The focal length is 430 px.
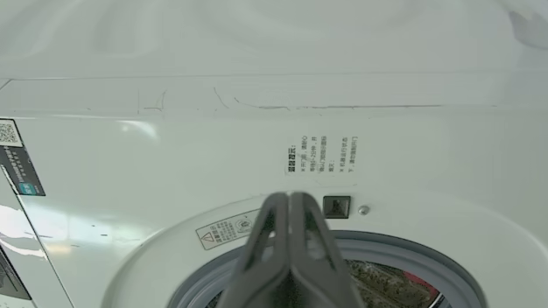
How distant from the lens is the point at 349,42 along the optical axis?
378 millimetres

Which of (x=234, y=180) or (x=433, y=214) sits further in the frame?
(x=433, y=214)

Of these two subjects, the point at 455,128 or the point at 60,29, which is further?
the point at 60,29

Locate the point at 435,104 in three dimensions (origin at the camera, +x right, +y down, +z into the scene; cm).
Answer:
(10.4, -3.2, 28.1)

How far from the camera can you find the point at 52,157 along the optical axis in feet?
1.003

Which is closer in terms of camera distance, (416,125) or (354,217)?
(416,125)

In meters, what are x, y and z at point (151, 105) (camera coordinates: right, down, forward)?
(-0.081, -0.032, 0.289)

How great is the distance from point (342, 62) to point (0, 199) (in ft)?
0.929

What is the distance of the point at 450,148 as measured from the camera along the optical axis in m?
0.294

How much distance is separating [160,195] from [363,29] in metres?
0.236

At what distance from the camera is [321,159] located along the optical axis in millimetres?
301

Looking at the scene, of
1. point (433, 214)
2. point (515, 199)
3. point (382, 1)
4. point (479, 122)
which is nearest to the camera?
point (479, 122)

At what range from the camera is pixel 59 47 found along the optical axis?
1.232 feet

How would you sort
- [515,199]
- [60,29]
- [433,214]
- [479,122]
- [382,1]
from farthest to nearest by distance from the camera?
[382,1]
[60,29]
[433,214]
[515,199]
[479,122]

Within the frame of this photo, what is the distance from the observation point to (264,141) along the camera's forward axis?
293 millimetres

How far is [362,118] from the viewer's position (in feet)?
0.928

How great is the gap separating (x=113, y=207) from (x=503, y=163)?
0.942 ft

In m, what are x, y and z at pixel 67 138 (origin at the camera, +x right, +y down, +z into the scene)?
(-0.139, -0.010, 0.296)

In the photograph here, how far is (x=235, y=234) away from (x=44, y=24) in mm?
276

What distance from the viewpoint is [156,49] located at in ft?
1.215

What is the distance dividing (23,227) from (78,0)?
27.5cm

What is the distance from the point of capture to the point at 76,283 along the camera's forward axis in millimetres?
387

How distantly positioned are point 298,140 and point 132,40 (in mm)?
192
